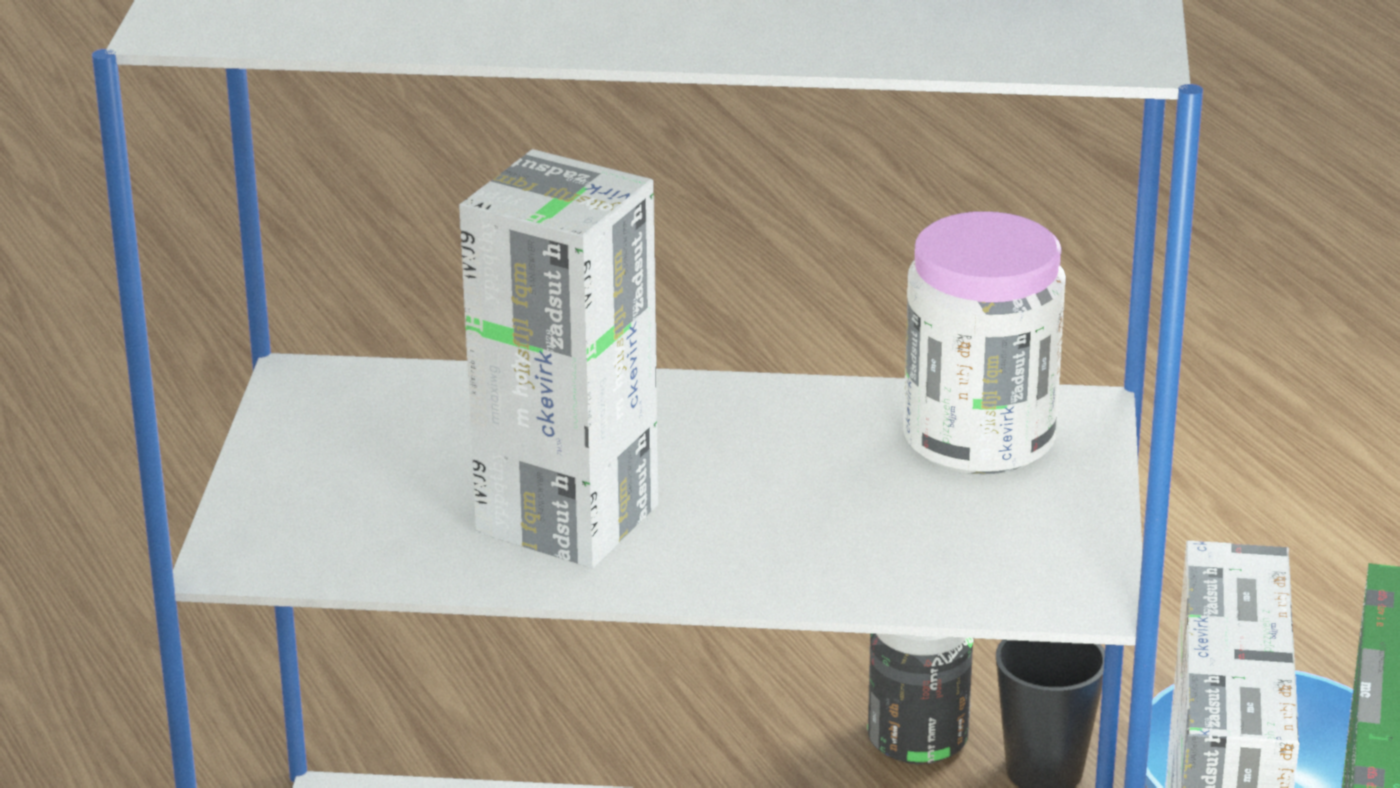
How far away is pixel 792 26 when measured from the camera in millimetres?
1542

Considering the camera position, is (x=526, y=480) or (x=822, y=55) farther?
(x=526, y=480)

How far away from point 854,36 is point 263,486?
44.9 centimetres

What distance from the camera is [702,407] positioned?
1.835 metres

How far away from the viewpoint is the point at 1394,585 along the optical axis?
1.753 meters

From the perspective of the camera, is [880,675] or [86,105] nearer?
[880,675]

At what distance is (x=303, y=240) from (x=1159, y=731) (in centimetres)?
94.7

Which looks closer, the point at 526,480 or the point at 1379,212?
the point at 526,480

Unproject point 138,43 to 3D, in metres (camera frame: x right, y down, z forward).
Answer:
(-0.267, -0.166, 1.530)

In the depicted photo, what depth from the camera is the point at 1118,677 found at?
6.399 ft

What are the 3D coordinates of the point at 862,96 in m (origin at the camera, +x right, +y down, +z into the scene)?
(0.146, -0.267, 2.894)

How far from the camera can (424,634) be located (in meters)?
2.186

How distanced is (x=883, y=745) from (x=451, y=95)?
1035 millimetres

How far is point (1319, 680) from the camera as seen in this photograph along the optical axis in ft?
6.725

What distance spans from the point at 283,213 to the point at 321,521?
100.8 centimetres

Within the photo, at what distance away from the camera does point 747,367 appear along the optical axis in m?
2.487

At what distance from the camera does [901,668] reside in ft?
6.618

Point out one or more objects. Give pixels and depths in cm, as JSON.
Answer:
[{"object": "cup", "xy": [1048, 709], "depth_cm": 198.8}, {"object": "box", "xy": [561, 355], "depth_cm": 163.6}]
